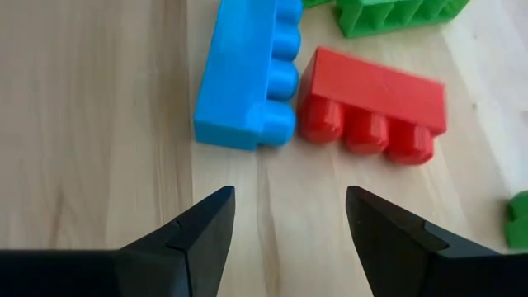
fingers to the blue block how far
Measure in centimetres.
8.4 centimeters.
